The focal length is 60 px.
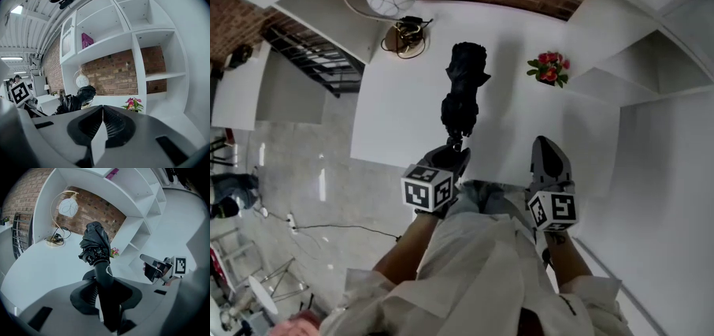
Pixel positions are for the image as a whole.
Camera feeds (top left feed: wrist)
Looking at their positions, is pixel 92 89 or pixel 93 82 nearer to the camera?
pixel 92 89

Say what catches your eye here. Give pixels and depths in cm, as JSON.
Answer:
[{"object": "umbrella", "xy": [74, 99], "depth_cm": 21.7}]

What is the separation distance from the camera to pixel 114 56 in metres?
0.573

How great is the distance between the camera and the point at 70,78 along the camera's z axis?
608 millimetres

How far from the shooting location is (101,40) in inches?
11.18

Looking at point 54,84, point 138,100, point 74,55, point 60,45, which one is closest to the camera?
point 138,100

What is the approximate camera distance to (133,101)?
0.958ft

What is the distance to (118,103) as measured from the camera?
532 mm

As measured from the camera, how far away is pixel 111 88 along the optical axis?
66.5 cm

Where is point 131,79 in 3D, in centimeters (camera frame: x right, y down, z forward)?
(28.2, -4.0, 55.6)

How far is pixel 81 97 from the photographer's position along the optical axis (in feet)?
0.809

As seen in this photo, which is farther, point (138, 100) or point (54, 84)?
point (54, 84)

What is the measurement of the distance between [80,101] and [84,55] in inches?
15.30

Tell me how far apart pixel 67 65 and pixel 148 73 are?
2.927 ft

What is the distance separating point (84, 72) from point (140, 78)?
715mm

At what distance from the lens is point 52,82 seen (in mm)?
1455

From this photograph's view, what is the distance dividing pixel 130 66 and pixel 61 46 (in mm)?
810

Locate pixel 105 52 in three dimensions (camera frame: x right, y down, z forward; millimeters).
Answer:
(6, -279, 445)
